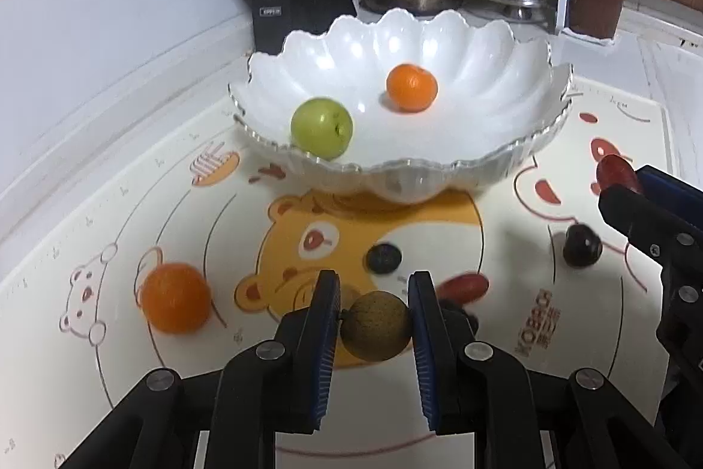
Input: Give me the range from the camera to the small orange @ x=412, y=87.
a. 54.5 inches
b. 113.4 inches
c. 12.6 inches
d. 26.2 inches
Output: c. 12.6 inches
Input: The small orange @ x=412, y=87: how wide?
a. 1.8 inches
b. 3.0 inches
c. 1.1 inches
Output: a. 1.8 inches
